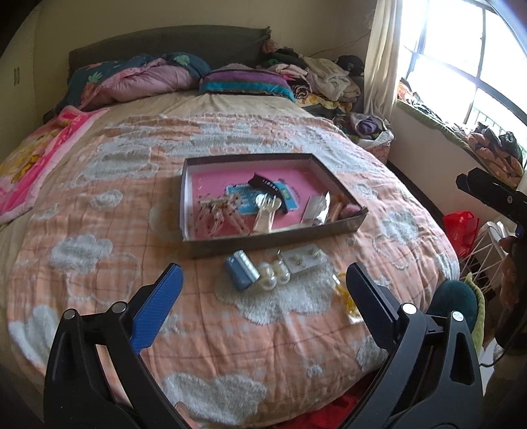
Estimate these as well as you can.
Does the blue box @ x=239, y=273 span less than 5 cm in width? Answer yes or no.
Yes
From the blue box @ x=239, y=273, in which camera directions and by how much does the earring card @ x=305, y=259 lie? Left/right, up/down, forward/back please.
9.0 cm to the right, 0.3 cm up and 5.3 cm forward
